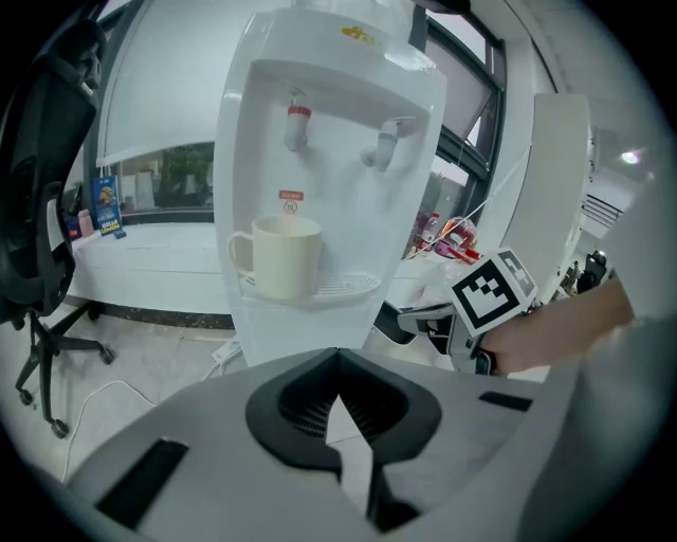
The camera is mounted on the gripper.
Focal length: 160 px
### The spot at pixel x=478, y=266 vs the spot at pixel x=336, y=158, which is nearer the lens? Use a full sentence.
Of the spot at pixel x=336, y=158 and the spot at pixel x=478, y=266, the one nearer the lens is the spot at pixel x=478, y=266.

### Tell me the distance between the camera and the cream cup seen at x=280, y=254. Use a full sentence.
The distance from the camera to the cream cup seen at x=280, y=254 is 16.0 cm.

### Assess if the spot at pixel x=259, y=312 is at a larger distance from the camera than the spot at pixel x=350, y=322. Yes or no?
no

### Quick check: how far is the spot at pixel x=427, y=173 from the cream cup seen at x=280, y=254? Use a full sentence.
The spot at pixel x=427, y=173 and the cream cup seen at x=280, y=254 are 24.7 cm apart.

